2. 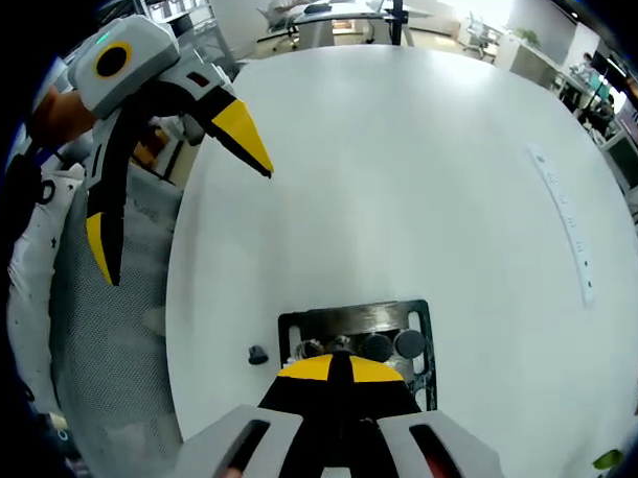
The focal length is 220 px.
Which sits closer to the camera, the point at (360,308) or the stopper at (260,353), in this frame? the point at (360,308)
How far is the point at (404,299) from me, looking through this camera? 19.1 cm
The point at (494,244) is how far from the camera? 19.4 cm
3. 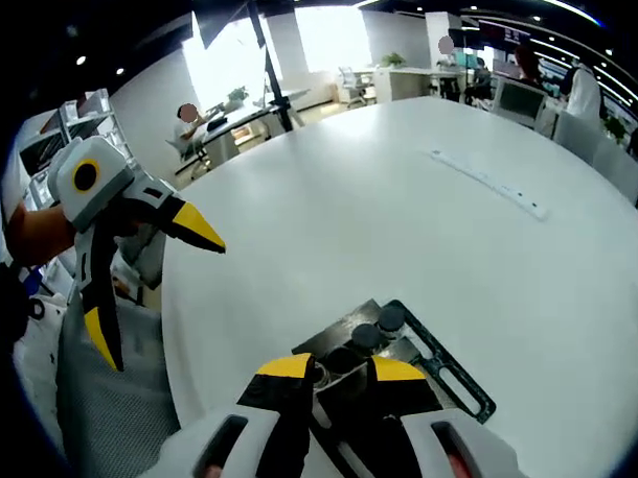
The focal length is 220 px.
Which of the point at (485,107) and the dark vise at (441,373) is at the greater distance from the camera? the point at (485,107)
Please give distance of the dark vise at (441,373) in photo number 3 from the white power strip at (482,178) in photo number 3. 35.5 cm
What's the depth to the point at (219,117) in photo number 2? 10.3 cm
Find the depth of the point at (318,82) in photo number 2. 36.0 cm
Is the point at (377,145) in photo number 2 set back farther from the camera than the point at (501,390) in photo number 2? yes
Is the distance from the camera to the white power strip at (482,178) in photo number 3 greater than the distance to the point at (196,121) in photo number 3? no
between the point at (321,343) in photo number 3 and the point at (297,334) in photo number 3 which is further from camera the point at (297,334) in photo number 3
